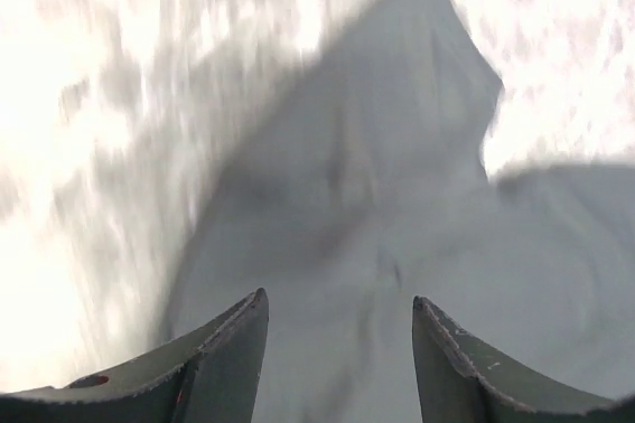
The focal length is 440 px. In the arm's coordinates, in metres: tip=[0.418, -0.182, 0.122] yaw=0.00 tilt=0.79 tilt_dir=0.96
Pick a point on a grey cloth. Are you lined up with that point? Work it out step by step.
Grey cloth: at (360, 205)
Going straight down, the gripper lands at: (250, 240)
Offset right in the picture ≈ 0.068 m
Offset up in the picture ≈ 0.015 m
Picture right, in the arm's axes = (cos(yaw), sin(yaw)) = (cos(0.00), sin(0.00)) = (1.000, 0.000)
Picture up, in the arm's axes = (-sin(yaw), cos(yaw)) = (0.000, 1.000)
Move = offset right × picture right + offset up × picture up = 0.068 × (1.000, 0.000) + 0.015 × (0.000, 1.000) = (0.068, 0.015) m
Target = tip + move = (0.418, -0.182) + (0.068, 0.015) = (0.486, -0.167) m
Length of the move = √(0.068² + 0.015²) = 0.070 m
Lined up (within 0.02 m)? 0.070 ≥ 0.02, so no
